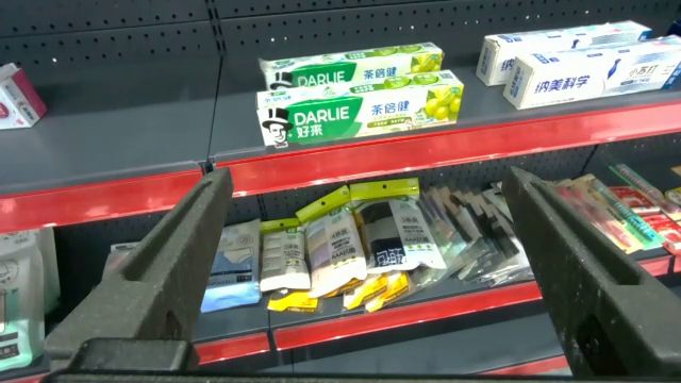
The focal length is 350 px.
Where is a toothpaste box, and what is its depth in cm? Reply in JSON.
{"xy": [338, 111], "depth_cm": 37.9}
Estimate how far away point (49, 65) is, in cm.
54.9
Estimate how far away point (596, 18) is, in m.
0.708
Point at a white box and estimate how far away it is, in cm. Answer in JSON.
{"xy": [22, 105], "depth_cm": 44.5}
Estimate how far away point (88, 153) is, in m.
0.406
